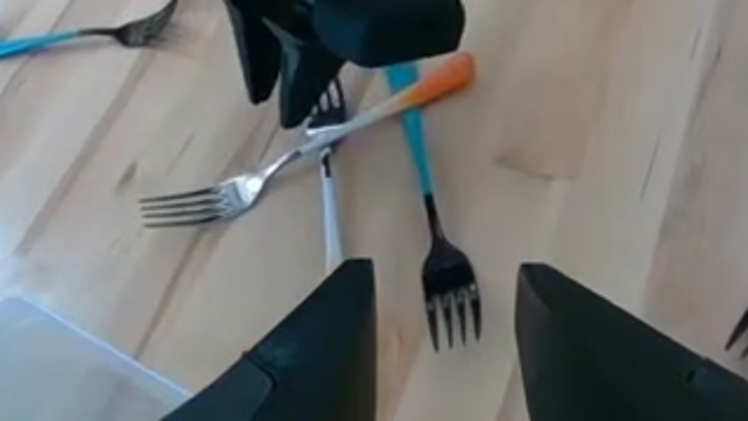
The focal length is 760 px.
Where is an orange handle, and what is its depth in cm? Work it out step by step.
Pixel: (447, 80)
Edges: (409, 106), (473, 60)
Apparent span = sqrt((473 - 409)**2 + (106 - 60)**2) = 79 px
Real span ~ 4.6 cm
Distance from the camera = focal length * real span / apparent span = 760 * 4.6 / 79 = 44.3 cm
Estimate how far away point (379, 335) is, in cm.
36.4
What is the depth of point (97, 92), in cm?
51.5
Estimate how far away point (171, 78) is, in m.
0.502
